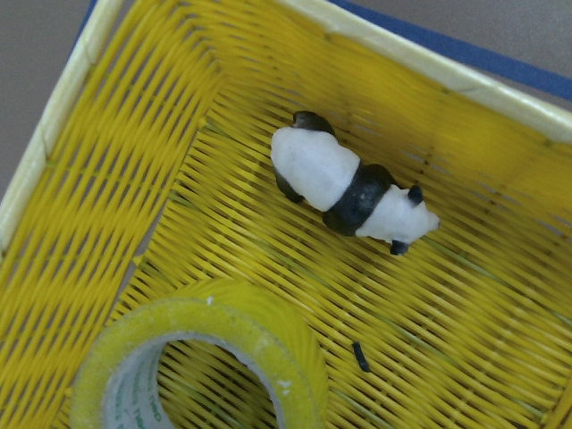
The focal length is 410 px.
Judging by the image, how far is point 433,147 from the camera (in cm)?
18.5

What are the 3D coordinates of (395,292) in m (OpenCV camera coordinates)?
(0.055, 0.040, 0.209)

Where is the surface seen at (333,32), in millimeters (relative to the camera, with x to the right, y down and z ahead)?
(18, -67, 154)

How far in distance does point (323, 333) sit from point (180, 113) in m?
0.138

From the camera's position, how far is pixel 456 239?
20.3 centimetres

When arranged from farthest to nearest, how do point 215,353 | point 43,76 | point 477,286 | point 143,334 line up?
point 43,76
point 215,353
point 477,286
point 143,334

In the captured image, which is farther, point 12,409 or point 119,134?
point 12,409

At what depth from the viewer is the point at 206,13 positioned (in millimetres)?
186

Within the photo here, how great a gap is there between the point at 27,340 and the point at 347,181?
0.178 m

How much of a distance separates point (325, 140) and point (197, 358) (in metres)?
0.141

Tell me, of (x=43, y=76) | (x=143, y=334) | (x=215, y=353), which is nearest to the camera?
(x=143, y=334)

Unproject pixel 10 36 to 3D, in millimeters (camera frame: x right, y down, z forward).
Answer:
(-171, -110, 254)

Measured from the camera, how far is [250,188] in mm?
222

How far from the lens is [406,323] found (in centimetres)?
20.9

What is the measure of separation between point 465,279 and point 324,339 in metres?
0.077

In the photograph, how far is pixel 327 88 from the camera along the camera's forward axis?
18.6 cm

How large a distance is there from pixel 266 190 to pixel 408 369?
4.64 inches

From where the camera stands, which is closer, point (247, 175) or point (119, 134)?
point (119, 134)

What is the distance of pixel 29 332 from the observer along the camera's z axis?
0.676 feet

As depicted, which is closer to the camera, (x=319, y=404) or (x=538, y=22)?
(x=319, y=404)

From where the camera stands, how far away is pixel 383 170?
182 millimetres

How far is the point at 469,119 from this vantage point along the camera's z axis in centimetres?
15.3

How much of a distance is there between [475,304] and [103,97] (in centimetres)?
20.0
